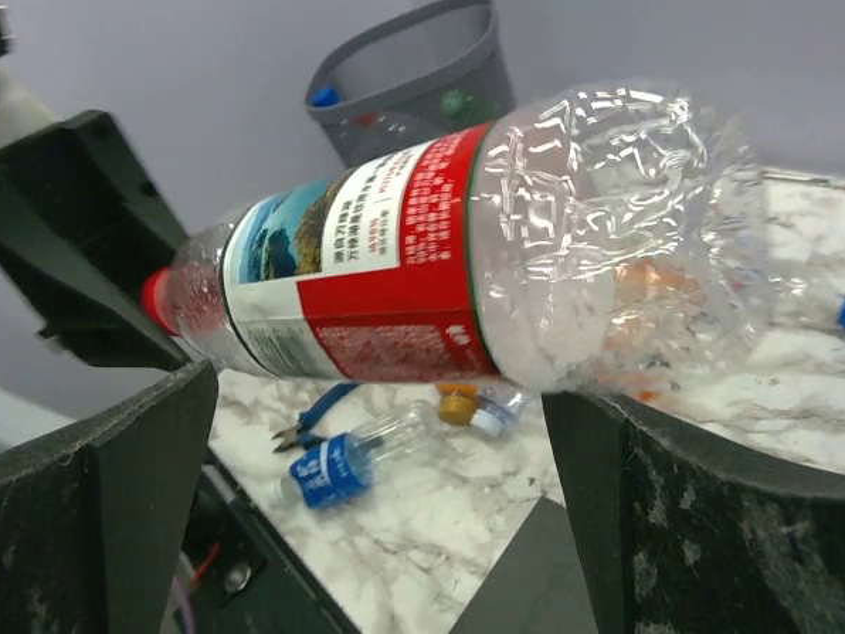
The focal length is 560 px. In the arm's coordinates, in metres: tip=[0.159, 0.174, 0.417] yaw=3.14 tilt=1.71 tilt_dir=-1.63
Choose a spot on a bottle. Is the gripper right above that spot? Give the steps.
Bottle: pixel (566, 244)
Spot straight below the gripper: (376, 370)
Gap right in the picture ≈ 0.055 m
Gap up in the picture ≈ -0.018 m, after correcting for the viewing angle (in raw pixels, the point is above the landing spot)
Picture right, in the arm's axes = (cos(yaw), sin(yaw)) = (cos(3.14), sin(3.14)) = (-1.000, 0.002)
Picture up, in the arm's axes = (-sin(yaw), cos(yaw)) = (-0.002, -1.000)
Move = gap right × picture right + gap up × picture up = 0.055 × (-1.000, 0.002) + (-0.018) × (-0.002, -1.000) = (-0.055, 0.018) m
Target = tip + move = (0.159, 0.174) + (-0.055, 0.018) = (0.104, 0.192) m
Length of the move = √((-0.055)² + 0.018²) = 0.058 m
Lined up (within 0.02 m)? 0.058 ≥ 0.02, so no
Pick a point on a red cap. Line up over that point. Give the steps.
Red cap: pixel (153, 290)
Spot straight below the gripper: (376, 370)
Gap right in the picture ≈ -0.101 m
Gap up in the picture ≈ 0.077 m
Picture right, in the arm's axes = (cos(yaw), sin(yaw)) = (cos(3.14), sin(3.14)) = (-1.000, 0.002)
Picture up, in the arm's axes = (-sin(yaw), cos(yaw)) = (-0.002, -1.000)
Move = gap right × picture right + gap up × picture up = -0.101 × (-1.000, 0.002) + 0.077 × (-0.002, -1.000) = (0.101, -0.077) m
Target = tip + move = (0.159, 0.174) + (0.101, -0.077) = (0.260, 0.097) m
Length of the move = √(0.101² + (-0.077)²) = 0.127 m
Lined up before moving (within 0.02 m)? 0.127 ≥ 0.02, so no
